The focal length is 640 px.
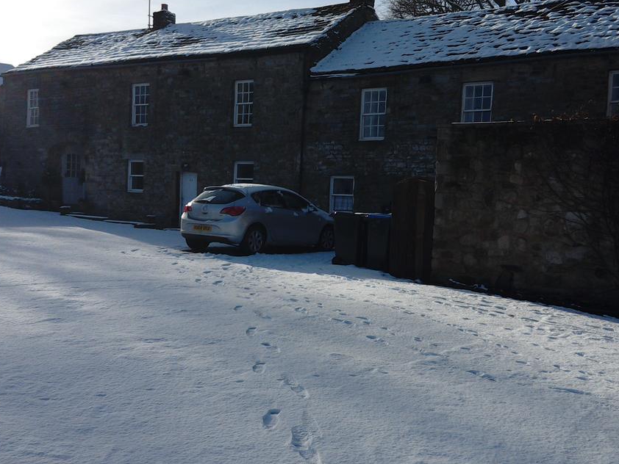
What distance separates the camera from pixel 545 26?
17.3 metres

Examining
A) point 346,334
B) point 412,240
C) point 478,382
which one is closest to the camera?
point 478,382

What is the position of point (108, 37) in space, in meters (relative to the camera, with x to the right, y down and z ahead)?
(-9.15, -8.85, 29.20)

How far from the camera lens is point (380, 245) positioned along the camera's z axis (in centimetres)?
1224

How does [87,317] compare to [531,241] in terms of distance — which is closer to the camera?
[87,317]

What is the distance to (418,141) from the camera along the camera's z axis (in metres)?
18.1

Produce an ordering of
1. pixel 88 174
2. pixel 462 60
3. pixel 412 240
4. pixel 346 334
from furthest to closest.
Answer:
1. pixel 88 174
2. pixel 462 60
3. pixel 412 240
4. pixel 346 334

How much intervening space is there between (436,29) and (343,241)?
1025cm

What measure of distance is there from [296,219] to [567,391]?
32.5ft

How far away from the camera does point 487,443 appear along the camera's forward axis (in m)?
3.82

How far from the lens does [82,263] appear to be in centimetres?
1061

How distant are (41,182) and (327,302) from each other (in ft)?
75.6

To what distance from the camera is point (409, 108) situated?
18.2m

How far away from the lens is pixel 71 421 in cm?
385

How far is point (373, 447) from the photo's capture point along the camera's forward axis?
3.70 metres

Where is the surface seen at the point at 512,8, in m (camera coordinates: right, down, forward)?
(6.28, -6.94, 19.59)

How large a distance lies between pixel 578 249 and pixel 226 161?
48.3 feet

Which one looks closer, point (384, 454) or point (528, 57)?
point (384, 454)

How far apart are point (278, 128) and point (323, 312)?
1430 cm

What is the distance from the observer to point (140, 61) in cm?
2402

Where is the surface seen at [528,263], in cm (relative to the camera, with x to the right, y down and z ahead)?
(345, 49, 994)

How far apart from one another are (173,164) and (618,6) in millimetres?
15357
